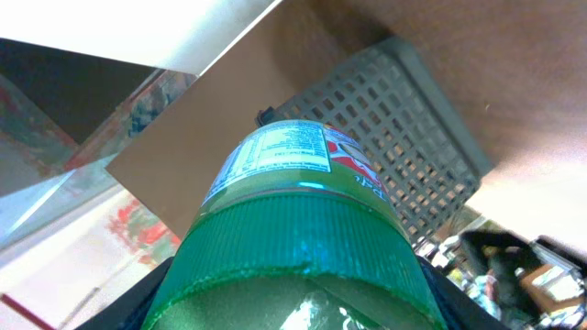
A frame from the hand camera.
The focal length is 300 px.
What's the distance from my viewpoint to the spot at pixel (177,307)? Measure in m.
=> Approx. 0.063 m
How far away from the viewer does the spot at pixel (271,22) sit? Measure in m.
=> Approx. 0.757 m
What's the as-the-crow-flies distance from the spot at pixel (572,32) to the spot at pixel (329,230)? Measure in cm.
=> Approx. 31.9 cm
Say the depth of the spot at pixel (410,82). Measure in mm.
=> Approx. 507 mm
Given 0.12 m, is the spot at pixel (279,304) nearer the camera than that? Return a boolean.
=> True
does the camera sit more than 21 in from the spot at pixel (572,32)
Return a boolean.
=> False
